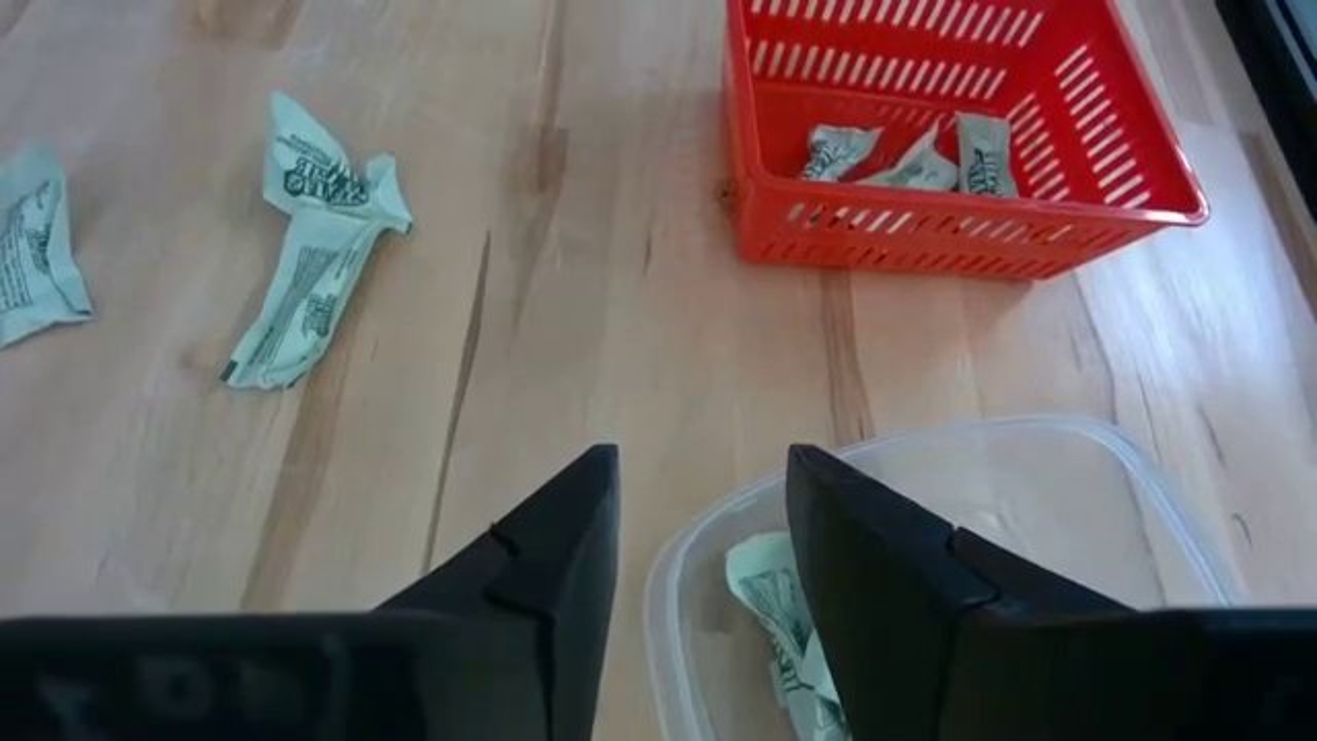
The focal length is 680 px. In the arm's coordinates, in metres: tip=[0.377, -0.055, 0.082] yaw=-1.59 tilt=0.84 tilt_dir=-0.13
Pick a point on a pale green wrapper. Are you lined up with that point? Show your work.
Pale green wrapper: at (340, 204)
Where the gripper would land if lowered straight down: (651, 578)
Offset right in the image ≈ -0.103 m
Offset up in the image ≈ 0.111 m
Image right, in the arm's axes = (cos(yaw), sin(yaw)) = (cos(-1.59), sin(-1.59)) = (-0.019, -1.000)
Image up, in the arm's axes = (-sin(yaw), cos(yaw)) = (1.000, -0.019)
Move = offset right * image right + offset up * image up = -0.103 * (-0.019, -1.000) + 0.111 * (1.000, -0.019) = (0.113, 0.101) m
Target = tip + move = (0.377, -0.055) + (0.113, 0.101) = (0.490, 0.046) m
Distance to move = sqrt(0.113^2 + 0.101^2) = 0.152 m
Lined up (within 0.02 m)? 0.152 >= 0.02, so no
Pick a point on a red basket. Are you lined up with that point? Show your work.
Red basket: at (844, 62)
Where the gripper would land if lowered straight down: (651, 578)
Offset right in the image ≈ 0.075 m
Offset up in the image ≈ 0.199 m
Image right, in the arm's axes = (cos(yaw), sin(yaw)) = (cos(-1.59), sin(-1.59)) = (-0.019, -1.000)
Image up, in the arm's axes = (-sin(yaw), cos(yaw)) = (1.000, -0.019)
Move = offset right * image right + offset up * image up = 0.075 * (-0.019, -1.000) + 0.199 * (1.000, -0.019) = (0.198, -0.079) m
Target = tip + move = (0.377, -0.055) + (0.198, -0.079) = (0.575, -0.134) m
Distance to move = sqrt(0.198^2 + (-0.079)^2) = 0.213 m
Lined up (within 0.02 m)? 0.213 >= 0.02, so no
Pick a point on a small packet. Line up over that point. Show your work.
Small packet: at (44, 291)
Where the gripper would land if lowered straight down: (651, 578)
Offset right in the image ≈ -0.178 m
Offset up in the image ≈ 0.074 m
Image right, in the arm's axes = (cos(yaw), sin(yaw)) = (cos(-1.59), sin(-1.59)) = (-0.019, -1.000)
Image up, in the arm's axes = (-sin(yaw), cos(yaw)) = (1.000, -0.019)
Move = offset right * image right + offset up * image up = -0.178 * (-0.019, -1.000) + 0.074 * (1.000, -0.019) = (0.077, 0.177) m
Target = tip + move = (0.377, -0.055) + (0.077, 0.177) = (0.454, 0.122) m
Distance to move = sqrt(0.077^2 + 0.177^2) = 0.193 m
Lined up already (within 0.02 m)? 0.193 >= 0.02, so no
